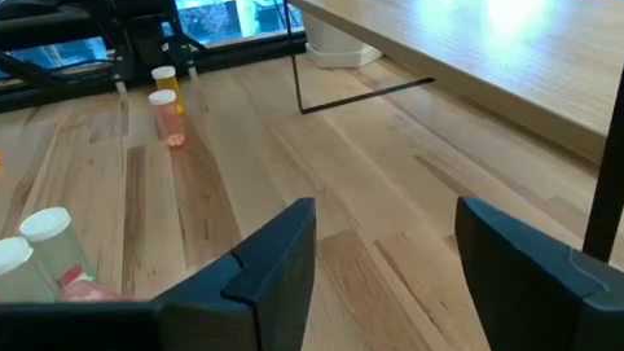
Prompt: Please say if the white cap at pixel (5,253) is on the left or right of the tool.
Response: left

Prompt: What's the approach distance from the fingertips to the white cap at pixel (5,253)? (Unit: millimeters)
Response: 107 millimeters

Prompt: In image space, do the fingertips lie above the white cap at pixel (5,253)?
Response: yes

